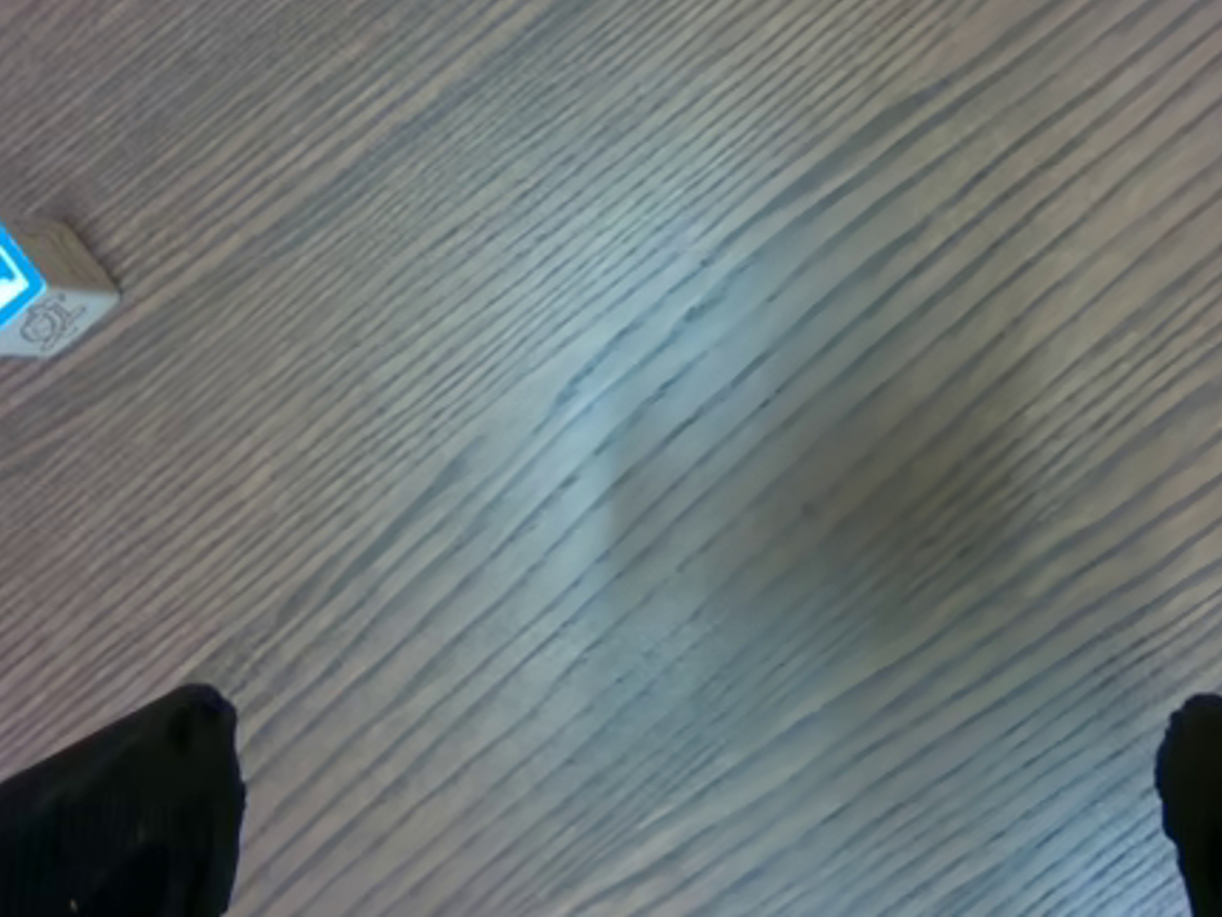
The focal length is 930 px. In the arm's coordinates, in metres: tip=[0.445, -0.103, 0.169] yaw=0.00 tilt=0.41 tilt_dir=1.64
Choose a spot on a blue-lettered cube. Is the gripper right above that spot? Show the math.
Blue-lettered cube: pixel (9, 286)
Going straight down, the gripper lands at: (740, 510)
Error right in the image ~ -0.198 m
Error up in the image ~ 0.061 m
Image right, in the arm's axes = (cos(yaw), sin(yaw)) = (cos(0.00), sin(0.00)) = (1.000, 0.000)
Image up, in the arm's axes = (-sin(yaw), cos(yaw)) = (0.000, 1.000)
Move = error right * image right + error up * image up = -0.198 * (1.000, 0.000) + 0.061 * (0.000, 1.000) = (-0.198, 0.061) m
Goal = tip + move = (0.445, -0.103) + (-0.198, 0.061) = (0.247, -0.042) m
Length of the move = sqrt((-0.198)**2 + 0.061**2) = 0.207 m
Lined up (within 0.02 m)? 0.207 >= 0.02, so no
